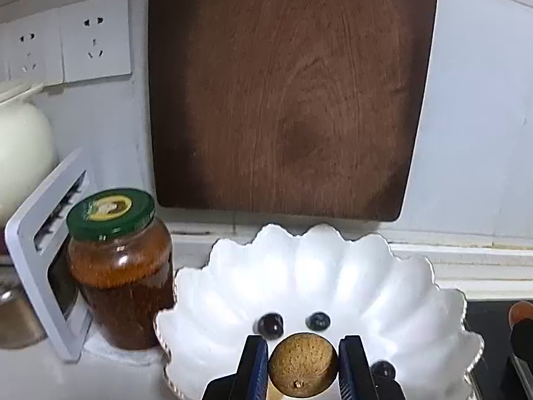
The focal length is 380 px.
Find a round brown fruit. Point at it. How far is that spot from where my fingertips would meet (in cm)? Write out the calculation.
Where the fingertips would meet: at (301, 348), depth ≈ 13.1 cm
Round brown fruit: at (303, 365), depth ≈ 11.4 cm
Forward = object depth - fingertip depth = 11.4 - 13.1 = -1.7 cm
Right of the fingertips ≈ 0.1 cm
Down from the fingertips ≈ 0.1 cm
Straight-line distance = √(forward² + right² + down²) = √((-1.7)² + 0.1² + 0.1²) = 1.7 cm
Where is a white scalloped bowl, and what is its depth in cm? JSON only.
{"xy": [369, 275], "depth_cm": 42.8}
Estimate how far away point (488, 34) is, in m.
0.320
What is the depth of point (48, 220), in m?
0.309
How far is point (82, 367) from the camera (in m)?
0.328
